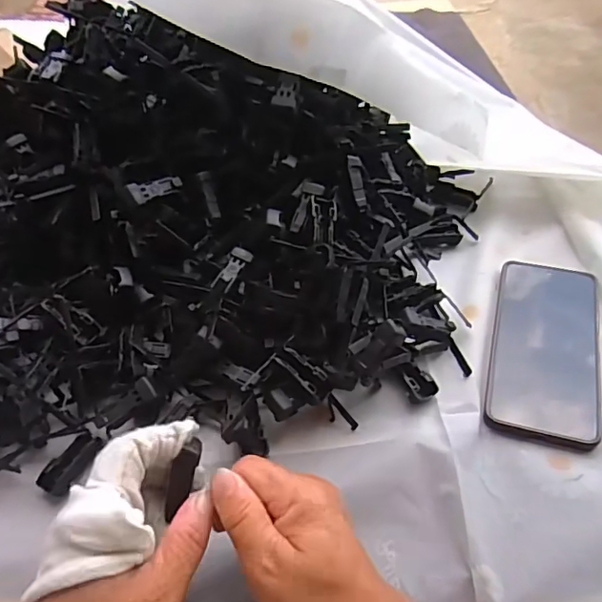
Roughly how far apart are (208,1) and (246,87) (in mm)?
83

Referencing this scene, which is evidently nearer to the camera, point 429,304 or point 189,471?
point 189,471

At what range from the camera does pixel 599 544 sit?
12.70 inches

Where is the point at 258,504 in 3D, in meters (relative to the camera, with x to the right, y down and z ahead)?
(-0.022, 0.106, 0.278)

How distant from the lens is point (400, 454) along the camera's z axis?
0.366 meters

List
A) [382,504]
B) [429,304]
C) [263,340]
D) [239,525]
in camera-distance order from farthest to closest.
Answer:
[429,304] > [263,340] > [382,504] > [239,525]

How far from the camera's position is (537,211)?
52.6 cm

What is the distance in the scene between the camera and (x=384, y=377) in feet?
1.374

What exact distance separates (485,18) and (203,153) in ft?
6.191

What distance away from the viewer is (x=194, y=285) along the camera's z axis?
415mm

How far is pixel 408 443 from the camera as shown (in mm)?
369

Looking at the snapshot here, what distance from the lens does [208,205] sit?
45.0 cm

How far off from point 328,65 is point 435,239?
181mm

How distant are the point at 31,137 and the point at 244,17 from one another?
0.231 meters

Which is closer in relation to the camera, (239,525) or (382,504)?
(239,525)

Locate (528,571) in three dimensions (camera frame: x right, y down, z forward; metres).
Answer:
(0.136, 0.163, 0.318)

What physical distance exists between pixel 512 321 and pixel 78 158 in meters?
0.387

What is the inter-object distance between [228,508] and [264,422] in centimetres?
12.2

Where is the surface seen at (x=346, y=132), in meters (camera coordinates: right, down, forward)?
(0.040, -0.149, 0.474)

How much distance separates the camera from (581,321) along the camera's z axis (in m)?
0.427

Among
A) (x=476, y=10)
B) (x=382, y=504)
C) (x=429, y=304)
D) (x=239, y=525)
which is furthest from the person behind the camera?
(x=476, y=10)

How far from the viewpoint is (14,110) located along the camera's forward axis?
519mm
